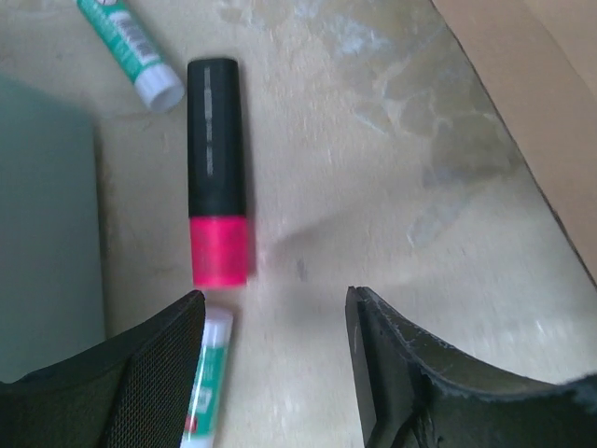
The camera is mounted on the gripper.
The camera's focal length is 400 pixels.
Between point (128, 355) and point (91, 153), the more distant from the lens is point (91, 153).
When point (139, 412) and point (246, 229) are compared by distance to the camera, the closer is point (139, 412).
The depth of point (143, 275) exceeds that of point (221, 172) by 0.029 m.
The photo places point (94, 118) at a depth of 0.208 m.
